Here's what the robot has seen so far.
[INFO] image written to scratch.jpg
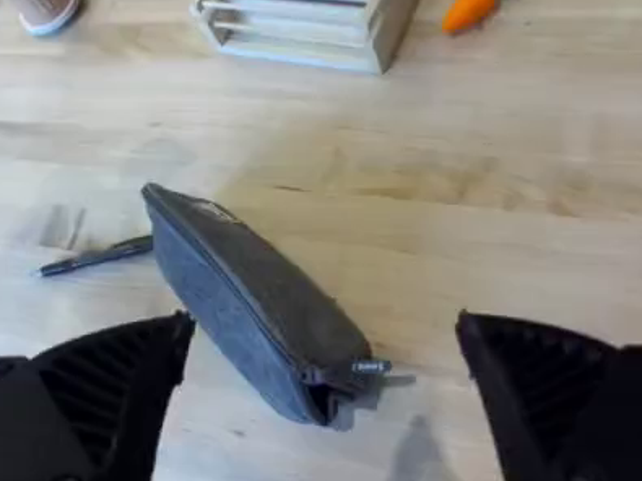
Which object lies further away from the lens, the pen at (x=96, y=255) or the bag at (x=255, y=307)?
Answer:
the pen
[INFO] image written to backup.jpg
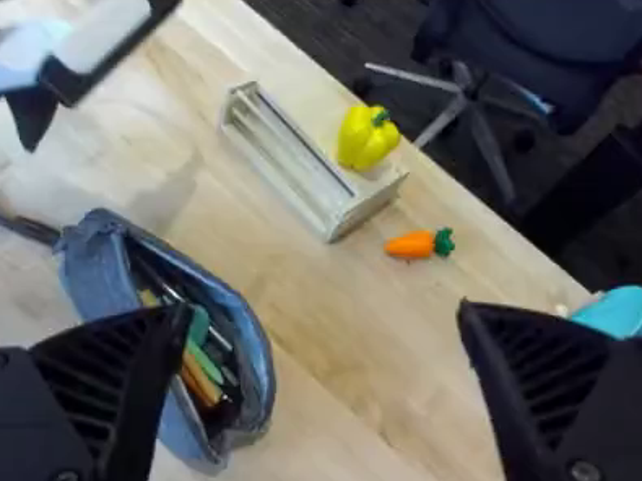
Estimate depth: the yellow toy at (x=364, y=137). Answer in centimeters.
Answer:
57.4 cm
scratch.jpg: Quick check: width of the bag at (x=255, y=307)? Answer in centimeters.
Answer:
8.7 cm
